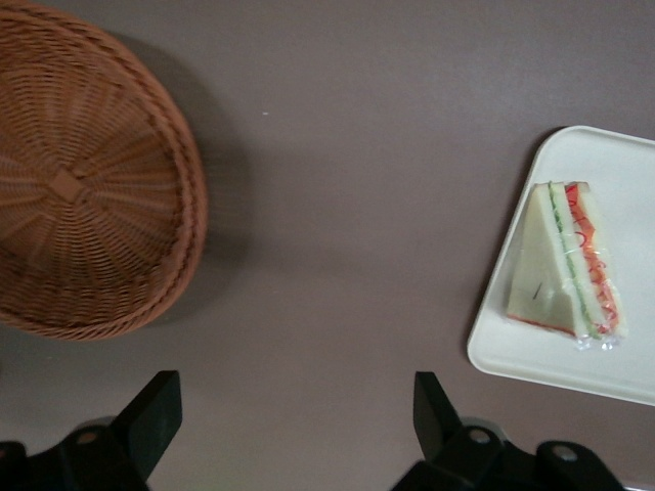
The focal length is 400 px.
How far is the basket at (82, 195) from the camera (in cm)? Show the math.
Actual size ≈ 26.7 cm
Edges: (104, 33), (104, 337)
Size in the image = 337 - 33 = 304 px
Distance from the camera = focal length · actual size / size in the image = 400 · 26.7 / 304 = 35.1 cm
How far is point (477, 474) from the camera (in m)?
0.090
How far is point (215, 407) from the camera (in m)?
0.478
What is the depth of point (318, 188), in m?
0.386
